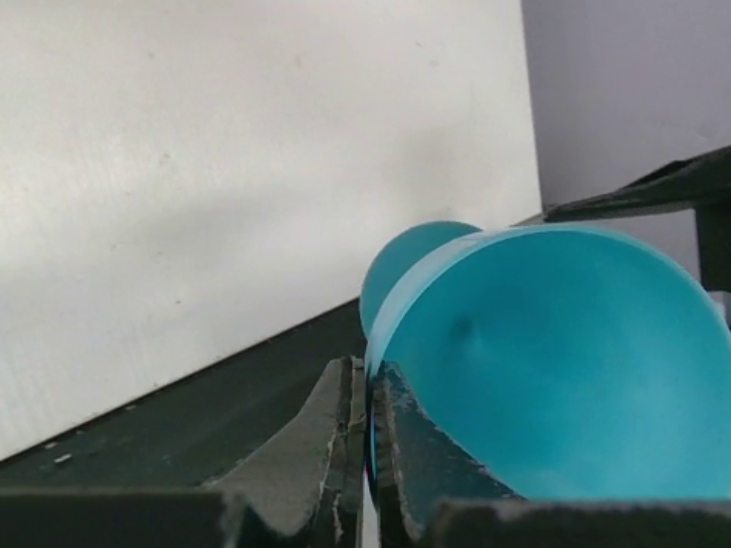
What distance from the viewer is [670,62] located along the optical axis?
28.32 inches

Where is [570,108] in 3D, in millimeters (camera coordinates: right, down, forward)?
(244, -196, 794)

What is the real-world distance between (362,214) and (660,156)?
426 mm

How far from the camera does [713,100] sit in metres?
0.71

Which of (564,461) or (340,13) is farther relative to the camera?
(340,13)

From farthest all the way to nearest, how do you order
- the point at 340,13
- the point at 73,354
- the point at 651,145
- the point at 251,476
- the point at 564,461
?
1. the point at 651,145
2. the point at 340,13
3. the point at 73,354
4. the point at 564,461
5. the point at 251,476

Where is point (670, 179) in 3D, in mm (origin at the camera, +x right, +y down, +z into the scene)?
(118, -36, 255)

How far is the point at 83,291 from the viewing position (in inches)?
13.11

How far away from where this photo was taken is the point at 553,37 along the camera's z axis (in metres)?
0.78

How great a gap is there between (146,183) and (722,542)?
36.3cm

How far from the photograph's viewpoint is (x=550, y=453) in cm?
17.3

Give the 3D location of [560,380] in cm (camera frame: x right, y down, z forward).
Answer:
(5.2, 2.9, 17.7)

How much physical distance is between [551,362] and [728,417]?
0.04 m

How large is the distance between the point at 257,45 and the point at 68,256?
0.609 feet

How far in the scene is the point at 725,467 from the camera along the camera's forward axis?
0.472 feet

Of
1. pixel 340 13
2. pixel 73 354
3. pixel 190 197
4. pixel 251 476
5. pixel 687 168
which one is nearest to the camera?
pixel 251 476

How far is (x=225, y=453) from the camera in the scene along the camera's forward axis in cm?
40.3

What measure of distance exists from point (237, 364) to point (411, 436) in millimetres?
328

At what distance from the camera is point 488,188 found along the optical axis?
0.68m

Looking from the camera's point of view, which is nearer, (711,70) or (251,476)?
(251,476)

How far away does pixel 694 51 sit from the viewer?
2.303 ft

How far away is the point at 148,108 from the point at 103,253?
0.273 feet

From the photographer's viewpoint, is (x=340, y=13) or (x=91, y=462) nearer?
(x=91, y=462)
